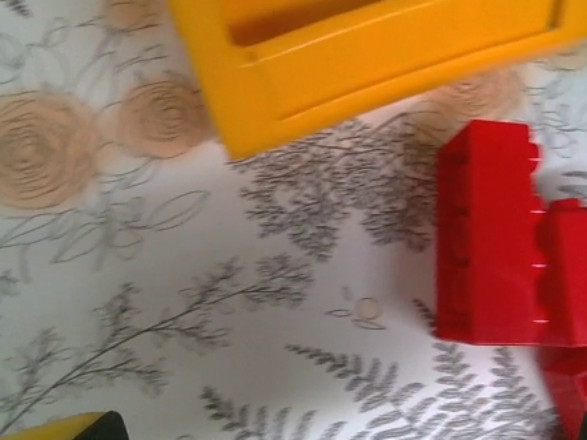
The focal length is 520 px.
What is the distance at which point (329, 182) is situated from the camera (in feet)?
0.566

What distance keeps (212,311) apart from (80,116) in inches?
2.97

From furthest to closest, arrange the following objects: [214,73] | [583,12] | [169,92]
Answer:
[169,92] → [583,12] → [214,73]

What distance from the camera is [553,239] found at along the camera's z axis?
14.1 centimetres

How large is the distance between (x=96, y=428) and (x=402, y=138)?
5.11 inches

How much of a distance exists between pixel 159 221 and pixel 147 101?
1.57 inches

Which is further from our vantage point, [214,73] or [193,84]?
[193,84]

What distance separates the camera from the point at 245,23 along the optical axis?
0.586 ft

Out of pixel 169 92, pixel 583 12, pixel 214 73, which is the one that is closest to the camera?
pixel 214 73

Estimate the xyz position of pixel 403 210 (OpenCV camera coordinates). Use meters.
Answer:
(0.037, -0.003, 0.172)

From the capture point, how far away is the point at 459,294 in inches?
5.75

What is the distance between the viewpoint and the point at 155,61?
178mm

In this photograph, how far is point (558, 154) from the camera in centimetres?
17.7

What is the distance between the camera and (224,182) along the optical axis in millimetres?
171

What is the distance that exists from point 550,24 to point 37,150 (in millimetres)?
161

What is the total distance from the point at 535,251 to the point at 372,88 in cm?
6.6

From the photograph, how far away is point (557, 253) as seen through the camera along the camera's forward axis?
0.140m

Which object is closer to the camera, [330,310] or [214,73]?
[214,73]

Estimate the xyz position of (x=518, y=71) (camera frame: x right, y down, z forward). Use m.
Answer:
(0.081, -0.054, 0.183)

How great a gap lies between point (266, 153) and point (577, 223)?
0.320 ft

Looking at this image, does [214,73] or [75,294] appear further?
[75,294]

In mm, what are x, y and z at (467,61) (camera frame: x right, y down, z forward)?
(50, -46, 147)

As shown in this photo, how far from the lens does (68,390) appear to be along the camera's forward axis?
0.158 metres
